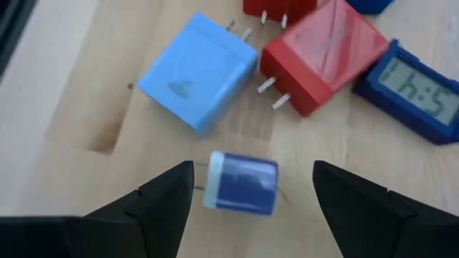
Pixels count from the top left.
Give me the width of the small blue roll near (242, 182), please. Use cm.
3.3 centimetres
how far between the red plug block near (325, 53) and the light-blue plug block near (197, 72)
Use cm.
6.8 centimetres
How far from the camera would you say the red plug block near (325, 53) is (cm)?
12.1 centimetres
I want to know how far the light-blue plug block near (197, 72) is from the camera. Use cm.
12.1 centimetres
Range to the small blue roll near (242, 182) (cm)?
10.9 centimetres
